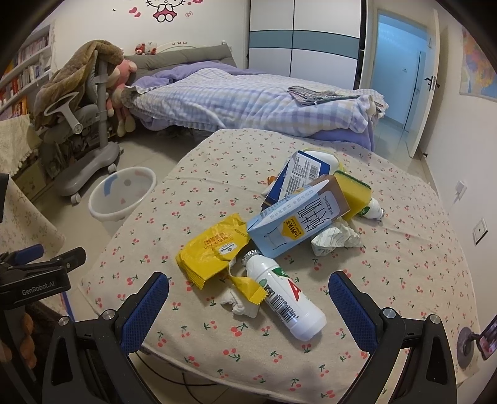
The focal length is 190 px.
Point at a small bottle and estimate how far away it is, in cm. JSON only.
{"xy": [303, 317], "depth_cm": 15.7}
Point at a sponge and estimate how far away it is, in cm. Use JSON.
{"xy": [356, 191], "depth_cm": 22.5}
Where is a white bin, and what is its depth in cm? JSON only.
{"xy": [116, 197], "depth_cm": 44.5}
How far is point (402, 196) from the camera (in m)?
0.366
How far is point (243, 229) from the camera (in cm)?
26.2
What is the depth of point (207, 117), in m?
0.734
